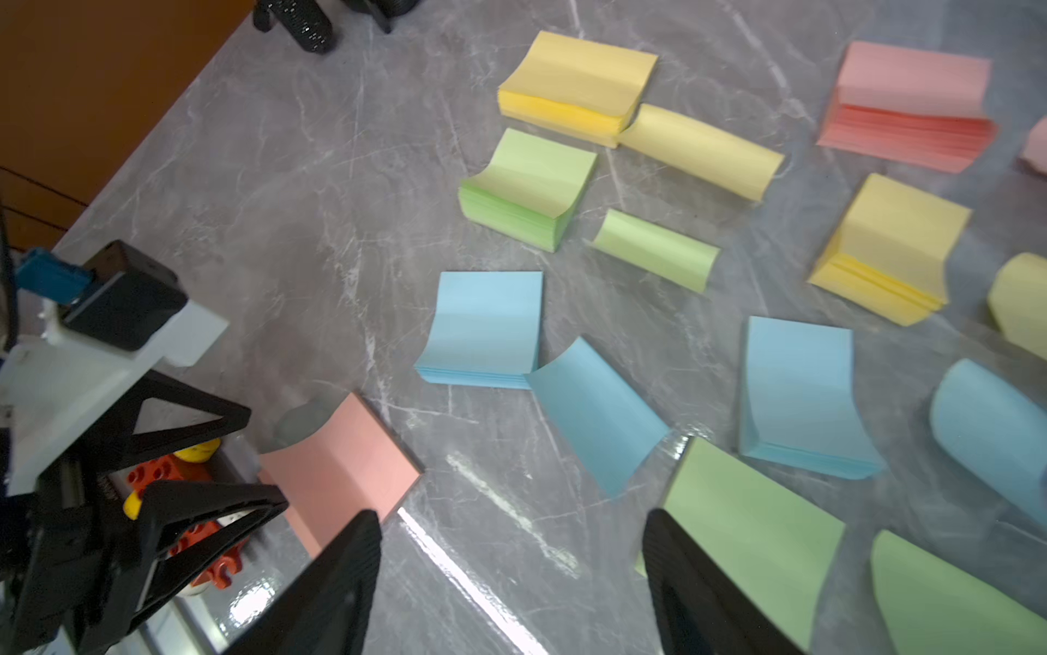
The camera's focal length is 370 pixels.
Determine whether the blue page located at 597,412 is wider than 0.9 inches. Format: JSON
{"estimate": true}
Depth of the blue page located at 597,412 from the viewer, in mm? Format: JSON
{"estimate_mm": 225}
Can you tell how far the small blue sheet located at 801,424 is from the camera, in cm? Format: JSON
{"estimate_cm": 19.0}
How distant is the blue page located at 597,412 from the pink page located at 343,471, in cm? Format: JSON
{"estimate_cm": 17.7}
